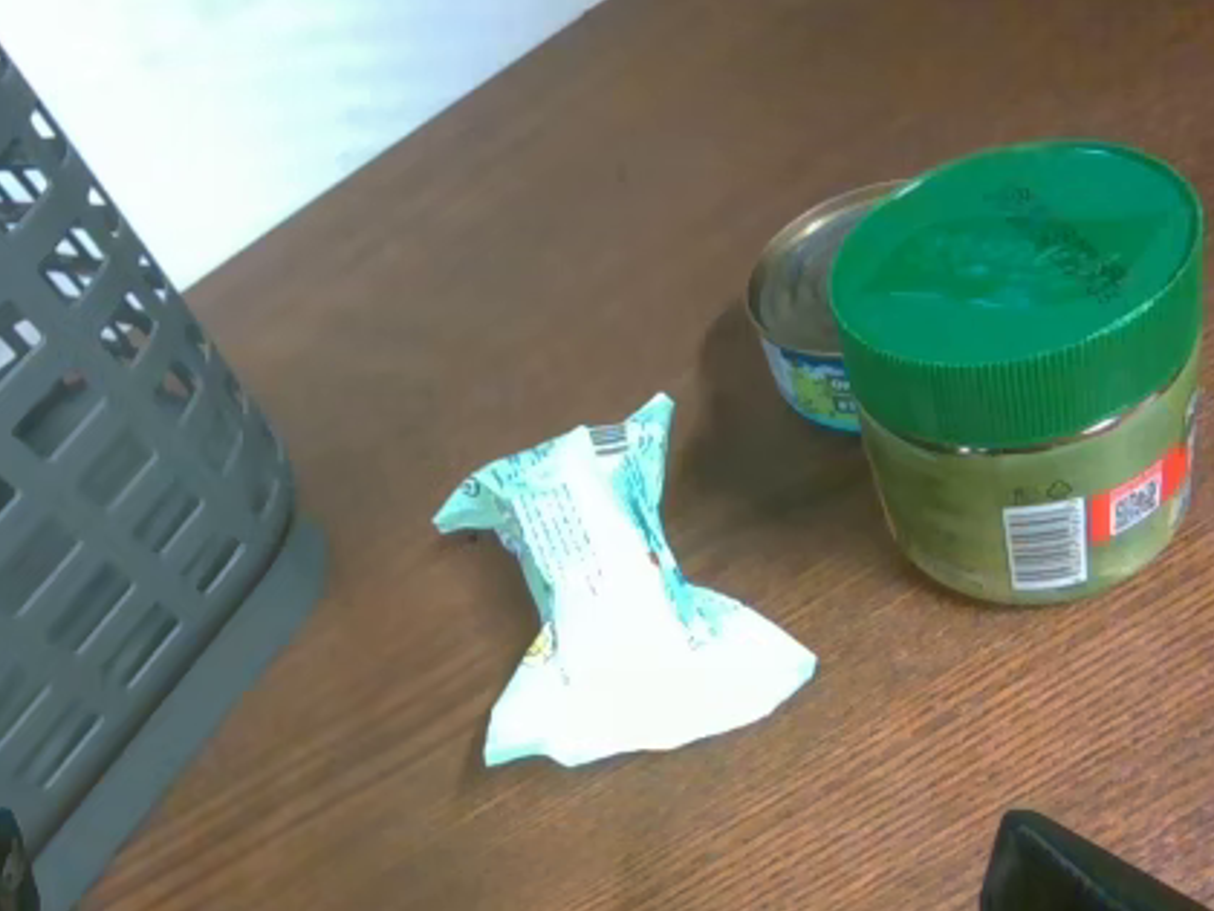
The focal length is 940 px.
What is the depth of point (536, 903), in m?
0.235
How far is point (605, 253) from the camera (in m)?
0.402
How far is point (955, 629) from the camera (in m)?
0.230
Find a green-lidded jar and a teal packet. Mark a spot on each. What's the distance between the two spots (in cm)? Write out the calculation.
Green-lidded jar: pixel (1018, 273), depth ≈ 18.0 cm
Teal packet: pixel (657, 663), depth ≈ 22.4 cm
Offset in the image plane ≈ 10.3 cm
Depth offset = 22.4 − 18.0 = 4.4 cm
Total distance = √(offset in the image plane² + depth offset²) = √(10.3² + 4.4²) = 11.2 cm
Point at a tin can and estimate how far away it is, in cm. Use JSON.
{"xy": [787, 296], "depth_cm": 28.5}
